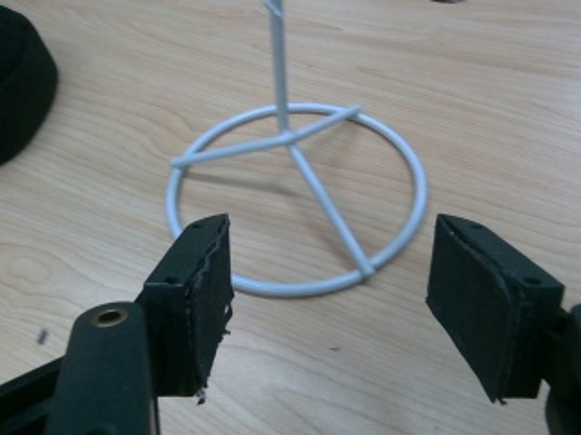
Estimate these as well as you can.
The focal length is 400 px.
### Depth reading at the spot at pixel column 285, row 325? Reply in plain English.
Approximately 16.2 centimetres.

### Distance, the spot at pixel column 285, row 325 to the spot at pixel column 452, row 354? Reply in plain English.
About 6.6 centimetres.

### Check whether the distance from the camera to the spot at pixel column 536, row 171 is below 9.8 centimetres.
no

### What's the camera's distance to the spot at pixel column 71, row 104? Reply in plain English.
About 27.7 centimetres from the camera.

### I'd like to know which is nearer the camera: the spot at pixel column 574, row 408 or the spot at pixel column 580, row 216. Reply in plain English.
It looks like the spot at pixel column 574, row 408 is nearer.

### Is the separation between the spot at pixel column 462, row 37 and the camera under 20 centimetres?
no

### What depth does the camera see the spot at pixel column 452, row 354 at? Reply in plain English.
14.9 centimetres from the camera.

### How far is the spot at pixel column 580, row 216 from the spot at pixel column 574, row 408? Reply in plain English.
About 15.8 centimetres.

